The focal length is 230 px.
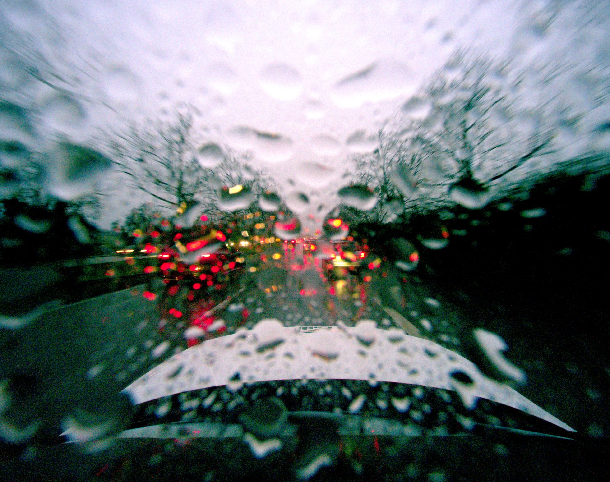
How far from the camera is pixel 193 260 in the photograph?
6.82 metres

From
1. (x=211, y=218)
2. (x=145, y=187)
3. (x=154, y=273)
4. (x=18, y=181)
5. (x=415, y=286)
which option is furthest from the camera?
(x=18, y=181)

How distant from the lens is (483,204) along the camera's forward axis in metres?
12.0

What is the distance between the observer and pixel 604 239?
703 cm

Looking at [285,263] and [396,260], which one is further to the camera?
[285,263]

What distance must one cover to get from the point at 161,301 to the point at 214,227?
32.6m

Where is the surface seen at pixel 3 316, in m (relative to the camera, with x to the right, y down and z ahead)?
(-6.05, 1.50, 4.77)

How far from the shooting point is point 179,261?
6723 millimetres

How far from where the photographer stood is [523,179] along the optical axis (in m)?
11.3

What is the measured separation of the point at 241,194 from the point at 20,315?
2569 cm

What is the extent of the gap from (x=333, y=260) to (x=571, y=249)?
25.4ft

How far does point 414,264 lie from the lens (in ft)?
39.6

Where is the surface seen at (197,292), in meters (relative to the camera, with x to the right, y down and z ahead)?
(-3.11, 1.49, 6.77)

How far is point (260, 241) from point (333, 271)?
34.1 metres

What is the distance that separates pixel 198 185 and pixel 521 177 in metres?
18.8

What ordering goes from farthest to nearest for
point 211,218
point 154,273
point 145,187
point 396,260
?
point 211,218, point 145,187, point 396,260, point 154,273

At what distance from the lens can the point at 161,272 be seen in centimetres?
668

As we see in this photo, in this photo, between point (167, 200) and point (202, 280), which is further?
point (167, 200)

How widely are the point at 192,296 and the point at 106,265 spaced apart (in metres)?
13.1

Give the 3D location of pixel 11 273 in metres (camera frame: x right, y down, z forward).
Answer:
(-13.25, 1.45, 10.71)

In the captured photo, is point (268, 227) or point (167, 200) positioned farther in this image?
point (268, 227)

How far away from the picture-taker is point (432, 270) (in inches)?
399

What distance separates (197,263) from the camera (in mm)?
6821
